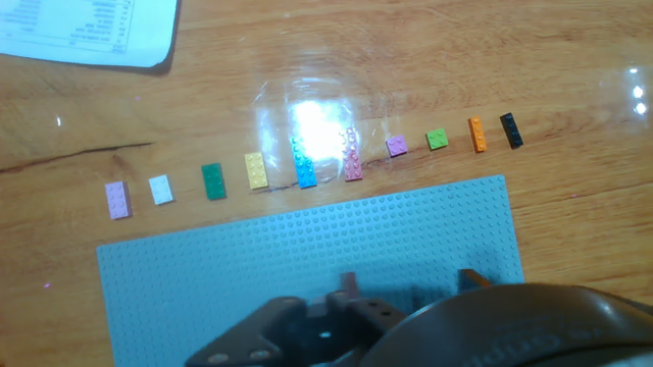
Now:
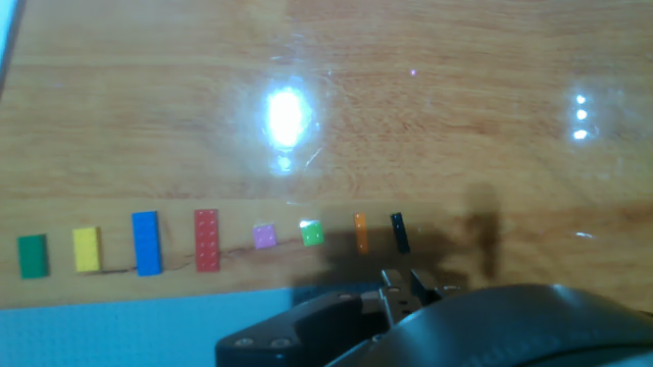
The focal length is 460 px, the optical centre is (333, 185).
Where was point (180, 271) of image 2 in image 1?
[331, 183]
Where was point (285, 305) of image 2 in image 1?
[418, 204]
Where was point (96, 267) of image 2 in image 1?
[266, 184]
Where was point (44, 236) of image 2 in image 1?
[219, 164]
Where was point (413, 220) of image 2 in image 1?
[521, 119]
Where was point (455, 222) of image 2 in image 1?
[557, 117]
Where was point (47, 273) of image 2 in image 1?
[225, 194]
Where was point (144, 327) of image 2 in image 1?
[307, 232]
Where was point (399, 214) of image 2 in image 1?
[510, 114]
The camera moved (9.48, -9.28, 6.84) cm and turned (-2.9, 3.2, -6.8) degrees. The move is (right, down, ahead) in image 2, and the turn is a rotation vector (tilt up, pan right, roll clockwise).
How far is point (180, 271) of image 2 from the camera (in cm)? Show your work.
Same point in image 1: (331, 183)
Lens distortion: small
Corrected for the turn = (331, 183) rotated by (2.9, -3.2, 6.8) degrees = (307, 158)
Parallax in x = 307 - 180 = 127 px
Pixels from centre = 307 - 333 = -26 px
Depth = (focal length * move right - pixels from centre * move ahead) / parallax = (460 * 9.48 - (-26) * 6.84) / 127 = (4360.8 - (-177.84)) / 127 = 4538.64 / 127 = 35.7 cm
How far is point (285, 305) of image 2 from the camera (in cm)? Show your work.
Same point in image 1: (418, 204)
Lens distortion: small
Corrected for the turn = (418, 204) rotated by (2.9, -3.2, 6.8) degrees = (390, 189)
Parallax in y = 189 - 305 = -116 px
Pixels from centre = 189 - 185 = 4 px
Depth = (focal length * move down - pixels from centre * move ahead) / parallax = (460 * (-9.28) - 4 * 6.84) / (-116) = (-4268.8 - 27.36) / (-116) = -4296.16 / (-116) = 37.0 cm
